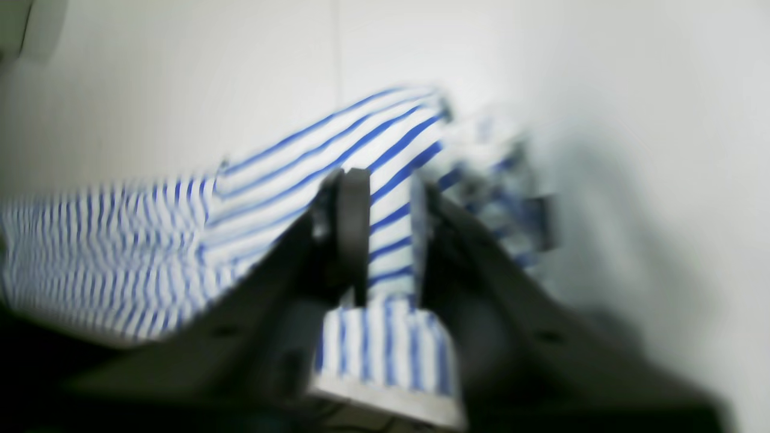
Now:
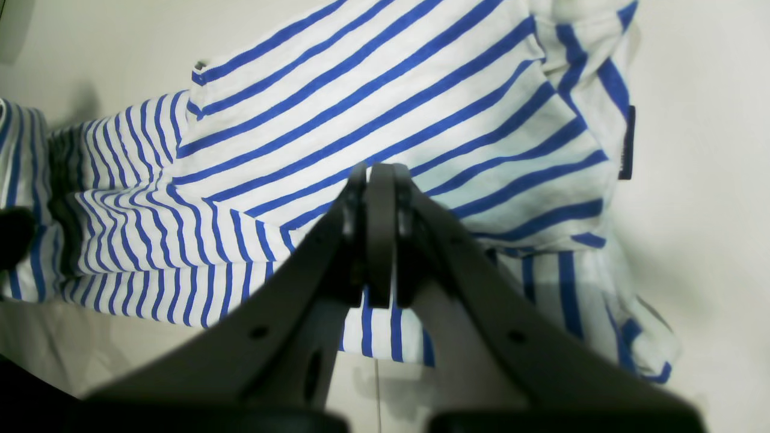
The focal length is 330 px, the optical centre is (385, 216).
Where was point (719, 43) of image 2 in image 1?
[612, 35]
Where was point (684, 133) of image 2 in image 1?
[584, 107]
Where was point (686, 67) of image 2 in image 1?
[588, 55]
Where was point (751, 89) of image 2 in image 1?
[634, 72]
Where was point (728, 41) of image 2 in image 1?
[620, 34]
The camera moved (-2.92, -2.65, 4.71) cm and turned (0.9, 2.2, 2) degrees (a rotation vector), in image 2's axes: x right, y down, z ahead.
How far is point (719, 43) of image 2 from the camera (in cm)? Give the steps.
In image 1: (612, 35)
Lens distortion: small
Without the rotation = (612, 35) rotated by (-0.9, -2.2, -2) degrees = (586, 39)
Disparity in x = 586 - 719 = -133 px
Pixels from centre = 586 - 385 = 201 px
Depth = (focal length * move right - pixels from centre * move ahead) / disparity = (330 * (-2.92) - 201 * 4.71) / (-133) = (-963.6 - 946.71) / (-133) = -1910.31 / (-133) = 14.4 cm
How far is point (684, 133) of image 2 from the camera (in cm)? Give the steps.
In image 1: (584, 107)
Lens distortion: small
Without the rotation = (584, 107) rotated by (-0.9, -2.2, -2) degrees = (562, 109)
Disparity in x = 562 - 684 = -122 px
Pixels from centre = 562 - 385 = 177 px
Depth = (focal length * move right - pixels from centre * move ahead) / disparity = (330 * (-2.92) - 177 * 4.71) / (-122) = (-963.6 - 833.67) / (-122) = -1797.27 / (-122) = 14.7 cm
